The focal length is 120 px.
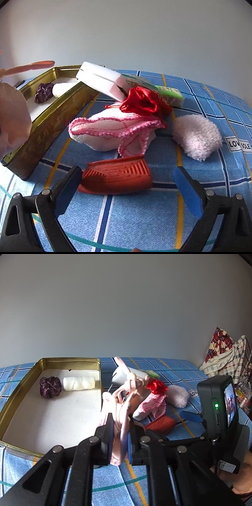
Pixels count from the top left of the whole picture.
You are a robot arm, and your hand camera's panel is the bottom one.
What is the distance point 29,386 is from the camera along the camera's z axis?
0.662 feet

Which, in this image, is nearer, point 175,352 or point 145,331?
point 145,331

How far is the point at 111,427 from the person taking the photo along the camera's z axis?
93mm

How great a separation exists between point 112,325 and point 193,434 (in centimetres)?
39.7

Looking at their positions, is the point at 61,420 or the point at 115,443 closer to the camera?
the point at 115,443

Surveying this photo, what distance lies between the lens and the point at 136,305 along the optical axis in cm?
36.9

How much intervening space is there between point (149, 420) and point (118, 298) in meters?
0.382

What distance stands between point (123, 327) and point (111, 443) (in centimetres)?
40.0

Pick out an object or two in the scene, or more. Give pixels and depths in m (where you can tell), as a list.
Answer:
- purple scrunchie [50, 387]: 0.199 m
- bed [11, 468]
- pale pink cloth pouch [118, 419]: 0.107 m
- white rolled towel [79, 383]: 0.231 m
- gold tin [14, 394]

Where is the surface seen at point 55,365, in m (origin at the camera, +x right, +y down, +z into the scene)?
(-0.199, -0.045, 0.296)

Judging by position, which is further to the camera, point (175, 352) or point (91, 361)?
point (175, 352)

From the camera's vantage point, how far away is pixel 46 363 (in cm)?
28.1

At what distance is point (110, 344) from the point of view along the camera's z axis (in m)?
0.418

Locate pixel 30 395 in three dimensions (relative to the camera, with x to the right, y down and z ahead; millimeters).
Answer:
(-206, 32, 192)

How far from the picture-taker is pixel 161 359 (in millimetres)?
505

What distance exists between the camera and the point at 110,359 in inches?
16.82

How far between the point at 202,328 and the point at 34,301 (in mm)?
770

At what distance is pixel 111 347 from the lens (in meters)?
0.428
